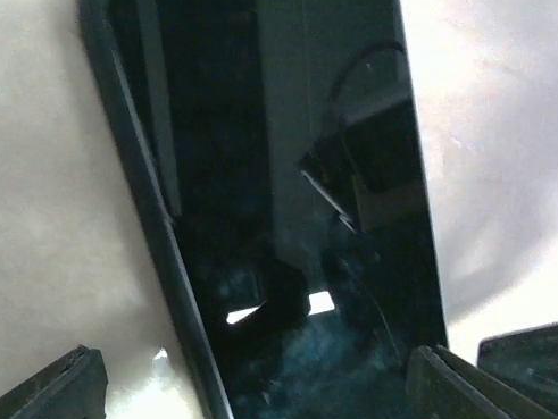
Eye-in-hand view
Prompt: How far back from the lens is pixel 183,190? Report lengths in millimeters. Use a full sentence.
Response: The estimated depth of pixel 183,190 from the camera is 98 millimeters.

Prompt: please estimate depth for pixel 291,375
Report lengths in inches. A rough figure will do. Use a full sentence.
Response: Relative to the camera, pixel 291,375 sits at a depth of 5 inches.

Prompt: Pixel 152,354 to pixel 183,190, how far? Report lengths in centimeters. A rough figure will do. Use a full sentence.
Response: The direct distance between pixel 152,354 and pixel 183,190 works out to 4 centimeters.

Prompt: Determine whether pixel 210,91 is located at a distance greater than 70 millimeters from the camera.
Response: Yes

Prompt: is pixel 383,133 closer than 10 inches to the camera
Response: Yes

